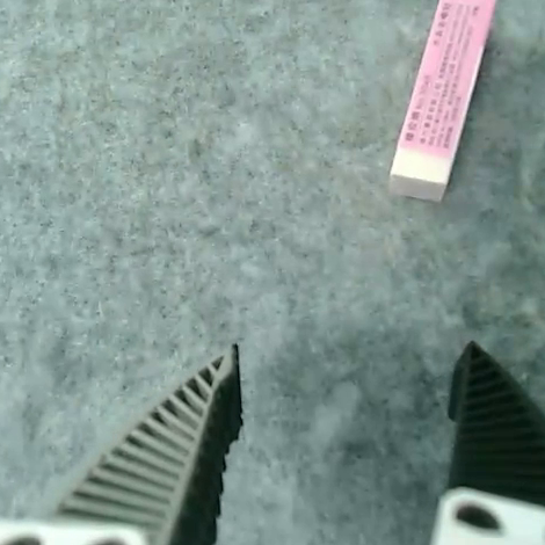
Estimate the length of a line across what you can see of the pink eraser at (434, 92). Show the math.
Actual size ≈ 1.5 cm
Opposite edges: (413, 87), (470, 103)
Apparent size = √((470 − 413)² + (103 − 87)²) = 59 px
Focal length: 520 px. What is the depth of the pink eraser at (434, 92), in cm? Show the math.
Distance from the camera = focal length × actual size ÷ apparent size = 520 × 1.5 ÷ 59 = 13.2 cm
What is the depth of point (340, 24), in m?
0.160
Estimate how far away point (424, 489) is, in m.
0.133
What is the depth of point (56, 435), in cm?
15.2
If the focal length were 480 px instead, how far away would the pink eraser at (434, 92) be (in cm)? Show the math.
Distance from the camera = focal length × actual size ÷ apparent size = 480 × 1.5 ÷ 59 = 12.2 cm
